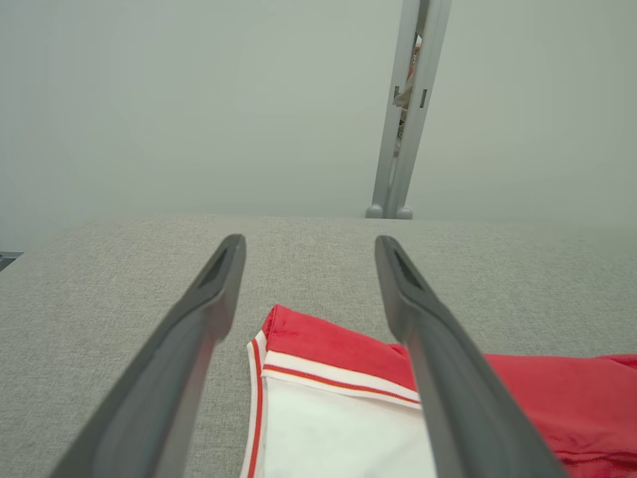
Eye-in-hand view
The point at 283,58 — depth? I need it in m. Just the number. 0.595
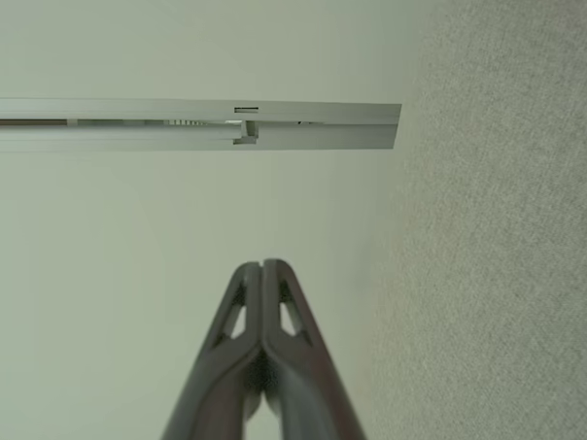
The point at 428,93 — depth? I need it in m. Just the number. 0.361
